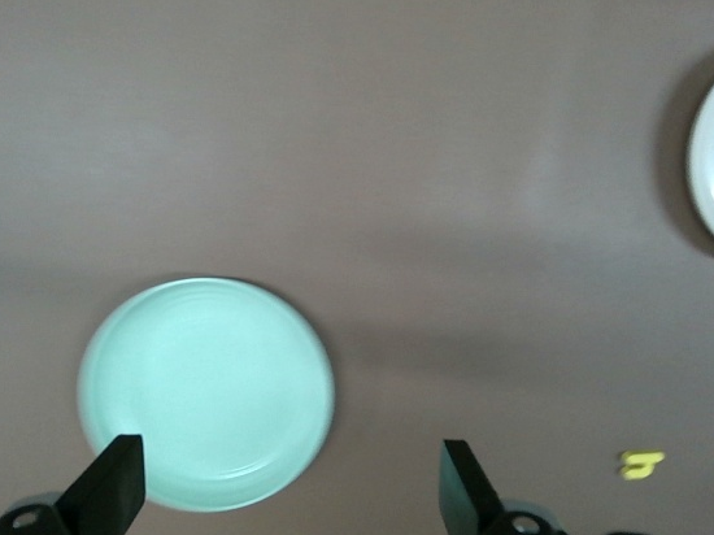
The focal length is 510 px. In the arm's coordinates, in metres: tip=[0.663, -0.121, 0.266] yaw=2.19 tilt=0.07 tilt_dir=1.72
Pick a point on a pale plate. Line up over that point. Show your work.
Pale plate: at (712, 170)
Where the gripper would land: (294, 315)
Offset right in the picture ~ 0.355 m
Offset up in the picture ~ 0.112 m
Picture right, in the arm's axes = (cos(yaw), sin(yaw)) = (cos(2.19), sin(2.19)) = (-0.580, 0.814)
Picture up, in the arm's axes = (-sin(yaw), cos(yaw)) = (-0.814, -0.580)
Move = offset right * picture right + offset up * picture up = 0.355 * (-0.580, 0.814) + 0.112 * (-0.814, -0.580) = (-0.297, 0.224) m
Target = tip + move = (0.663, -0.121) + (-0.297, 0.224) = (0.366, 0.103) m
Distance to move = sqrt((-0.297)**2 + 0.224**2) = 0.372 m
Already lined up (within 0.02 m)? 0.372 >= 0.02, so no
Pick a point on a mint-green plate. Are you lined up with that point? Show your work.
Mint-green plate: at (209, 368)
Where the gripper would land: (294, 315)
Offset right in the picture ~ -0.073 m
Offset up in the picture ~ -0.049 m
Picture right, in the arm's axes = (cos(yaw), sin(yaw)) = (cos(2.19), sin(2.19)) = (-0.580, 0.814)
Picture up, in the arm's axes = (-sin(yaw), cos(yaw)) = (-0.814, -0.580)
Move = offset right * picture right + offset up * picture up = -0.073 * (-0.580, 0.814) + (-0.049) * (-0.814, -0.580) = (0.082, -0.031) m
Target = tip + move = (0.663, -0.121) + (0.082, -0.031) = (0.745, -0.152) m
Distance to move = sqrt(0.082**2 + (-0.031)**2) = 0.088 m
Lined up (within 0.02 m)? 0.088 >= 0.02, so no
